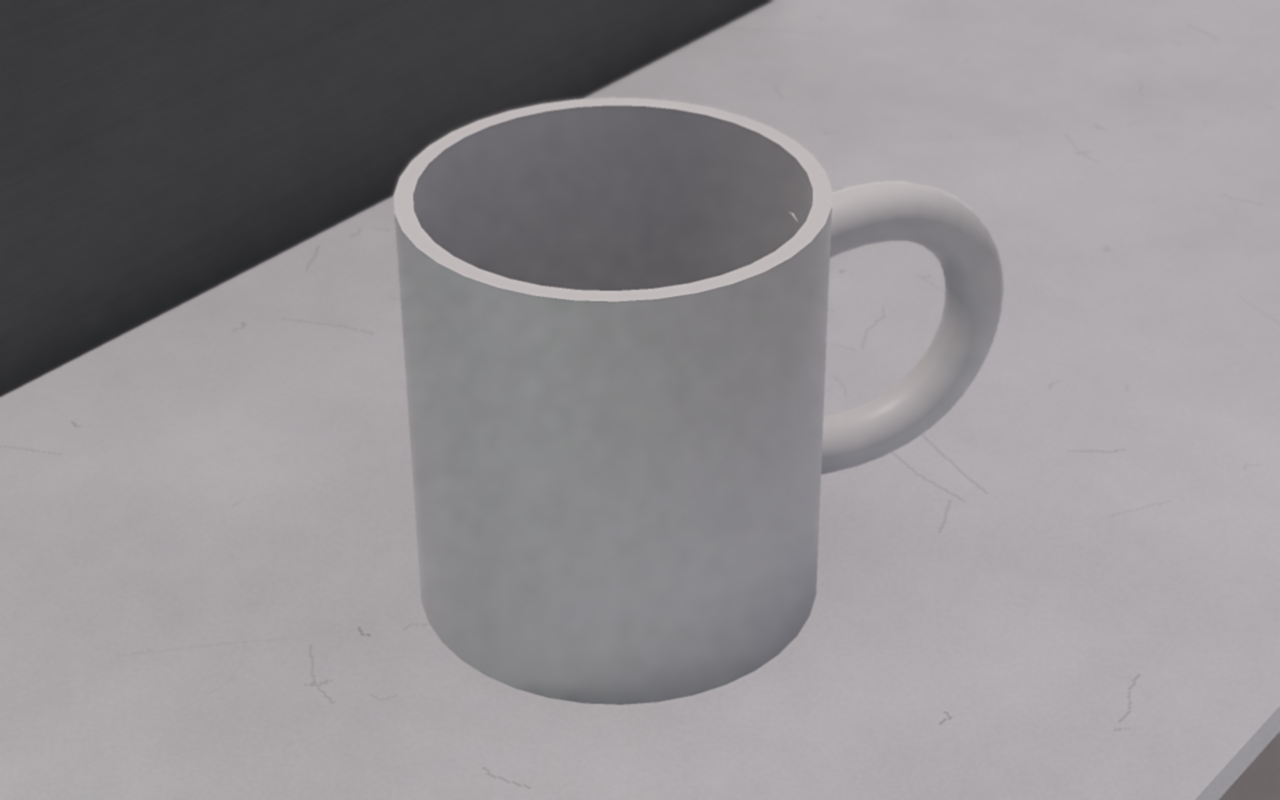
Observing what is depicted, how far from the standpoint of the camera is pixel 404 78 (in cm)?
52.9

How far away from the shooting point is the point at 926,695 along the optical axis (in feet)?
1.28

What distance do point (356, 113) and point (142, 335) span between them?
0.07 metres

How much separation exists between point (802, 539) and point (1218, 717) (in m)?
0.07

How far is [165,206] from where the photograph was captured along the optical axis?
486mm

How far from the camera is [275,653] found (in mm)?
401

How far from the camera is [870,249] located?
0.52 metres

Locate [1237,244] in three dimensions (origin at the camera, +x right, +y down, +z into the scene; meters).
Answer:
(0.129, -0.033, 0.518)

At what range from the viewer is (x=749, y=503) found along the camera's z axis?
1.237 feet

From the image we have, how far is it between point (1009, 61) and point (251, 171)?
0.660 feet

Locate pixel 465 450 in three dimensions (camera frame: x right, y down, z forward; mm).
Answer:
(-27, 8, 374)

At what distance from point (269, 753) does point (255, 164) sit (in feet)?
0.53

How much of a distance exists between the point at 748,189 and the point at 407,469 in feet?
0.29

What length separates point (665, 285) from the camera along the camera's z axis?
1.383ft

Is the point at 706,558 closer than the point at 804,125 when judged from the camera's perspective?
Yes

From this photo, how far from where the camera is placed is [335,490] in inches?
17.38

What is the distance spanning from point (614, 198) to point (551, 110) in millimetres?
20

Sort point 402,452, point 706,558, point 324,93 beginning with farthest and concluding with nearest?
point 324,93 > point 402,452 > point 706,558

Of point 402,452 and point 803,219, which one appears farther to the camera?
point 402,452

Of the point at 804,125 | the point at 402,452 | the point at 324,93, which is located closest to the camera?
the point at 402,452

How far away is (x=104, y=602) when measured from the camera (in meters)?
0.41

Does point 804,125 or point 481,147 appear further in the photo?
point 804,125

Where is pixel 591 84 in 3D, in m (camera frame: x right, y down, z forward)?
(-0.012, -0.076, 0.583)
